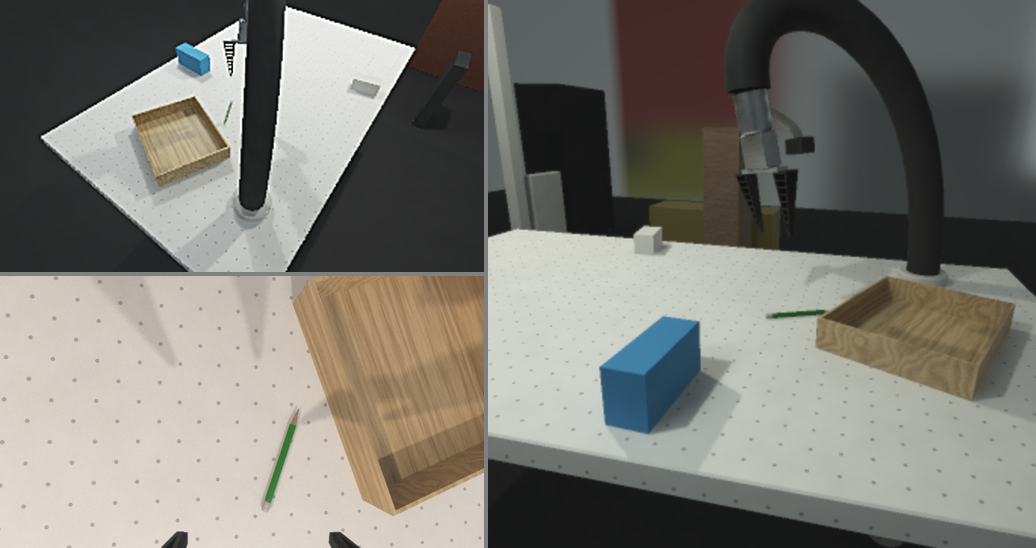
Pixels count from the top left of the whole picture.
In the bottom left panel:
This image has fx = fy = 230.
1. How far is the tray near column 401, row 379 from me, looking through this camera?
a: 252 mm b: 1017 mm c: 639 mm d: 402 mm
a
2. How far is the pencil near column 280, row 464 from where the picture was taken?
a: 109 mm b: 226 mm
b
3. Tell me the distance from the viewpoint to the point at column 168, row 363.
a: 114 mm b: 222 mm
b
4. How far does the point at column 6, row 424 lie from the point of view of this shot?
a: 290 mm b: 201 mm
b
5. Say the depth of the point at column 267, row 487.
a: 148 mm b: 231 mm c: 62 mm d: 96 mm
b
6. The tray near column 401, row 379 is how far from the point at column 177, row 404?
a: 244 mm b: 164 mm
a
7. Give me the range from the camera to the point at column 177, row 404.
a: 136 mm b: 221 mm
b
8. What depth does the camera see the point at column 280, row 338 at?
a: 238 mm b: 57 mm c: 117 mm d: 486 mm
a
